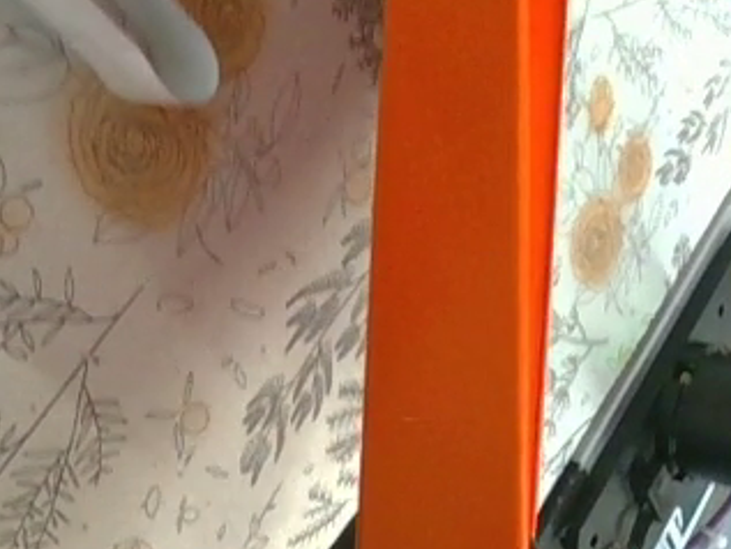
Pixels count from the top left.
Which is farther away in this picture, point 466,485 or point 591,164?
point 591,164
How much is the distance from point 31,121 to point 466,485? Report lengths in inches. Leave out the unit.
7.3
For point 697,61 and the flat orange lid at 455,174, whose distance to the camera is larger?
point 697,61
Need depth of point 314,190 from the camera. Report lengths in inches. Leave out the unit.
12.1
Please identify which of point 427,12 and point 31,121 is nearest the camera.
point 427,12
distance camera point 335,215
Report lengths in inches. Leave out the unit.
12.3
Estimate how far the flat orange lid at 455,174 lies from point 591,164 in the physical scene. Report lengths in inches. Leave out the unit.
12.7
